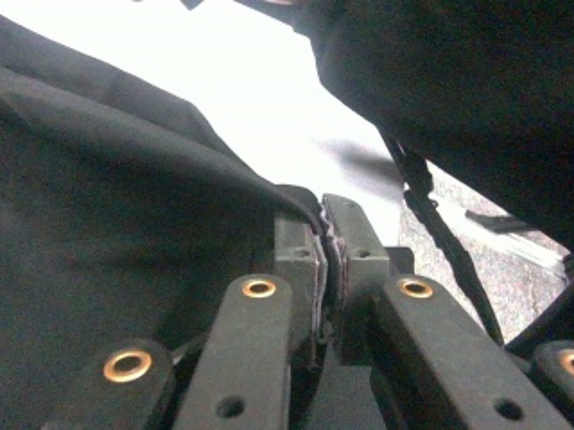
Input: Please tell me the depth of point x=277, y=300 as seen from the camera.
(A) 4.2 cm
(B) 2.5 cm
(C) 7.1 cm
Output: C
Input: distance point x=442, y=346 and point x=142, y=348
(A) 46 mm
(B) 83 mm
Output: A
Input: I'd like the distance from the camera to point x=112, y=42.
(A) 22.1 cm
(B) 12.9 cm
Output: A
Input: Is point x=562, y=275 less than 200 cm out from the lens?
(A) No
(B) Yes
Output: B
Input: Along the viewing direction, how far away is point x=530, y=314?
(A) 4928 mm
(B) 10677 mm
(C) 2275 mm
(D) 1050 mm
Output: D
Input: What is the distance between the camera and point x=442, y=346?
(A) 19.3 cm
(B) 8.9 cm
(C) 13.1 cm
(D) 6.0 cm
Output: D
